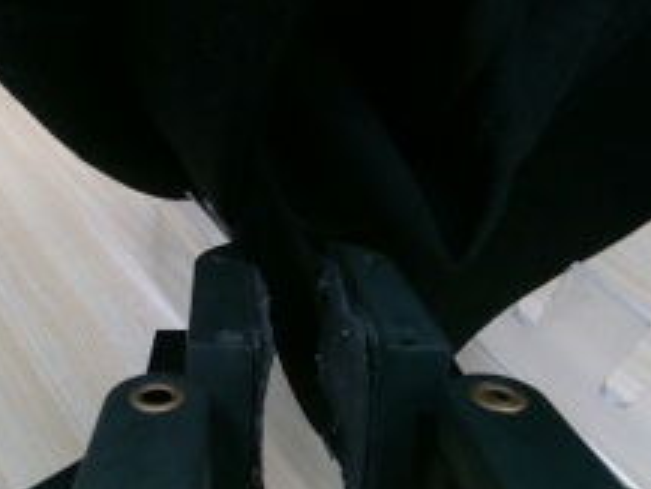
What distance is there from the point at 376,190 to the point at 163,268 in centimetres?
19.1

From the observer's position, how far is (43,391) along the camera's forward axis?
0.764 feet

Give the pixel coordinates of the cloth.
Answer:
[436,76]

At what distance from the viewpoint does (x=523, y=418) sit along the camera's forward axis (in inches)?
2.80

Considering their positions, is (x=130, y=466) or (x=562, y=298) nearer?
(x=130, y=466)

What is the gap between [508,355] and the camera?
0.863ft

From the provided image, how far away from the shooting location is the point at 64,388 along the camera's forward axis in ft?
0.770

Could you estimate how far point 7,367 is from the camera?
0.773ft

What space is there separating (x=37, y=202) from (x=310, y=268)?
0.228 metres

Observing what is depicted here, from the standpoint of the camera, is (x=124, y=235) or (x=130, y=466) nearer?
(x=130, y=466)

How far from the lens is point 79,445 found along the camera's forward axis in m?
0.223

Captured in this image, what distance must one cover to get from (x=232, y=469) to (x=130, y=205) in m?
0.236

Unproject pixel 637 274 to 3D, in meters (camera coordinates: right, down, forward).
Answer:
(0.140, 0.014, 0.320)

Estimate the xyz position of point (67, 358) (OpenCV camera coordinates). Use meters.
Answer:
(-0.101, 0.045, 0.242)

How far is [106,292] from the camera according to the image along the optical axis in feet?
0.863

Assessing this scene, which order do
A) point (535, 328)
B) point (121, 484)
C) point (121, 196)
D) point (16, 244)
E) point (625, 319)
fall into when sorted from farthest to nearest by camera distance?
point (121, 196), point (16, 244), point (535, 328), point (625, 319), point (121, 484)

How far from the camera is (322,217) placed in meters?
0.105

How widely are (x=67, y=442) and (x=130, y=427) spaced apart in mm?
183
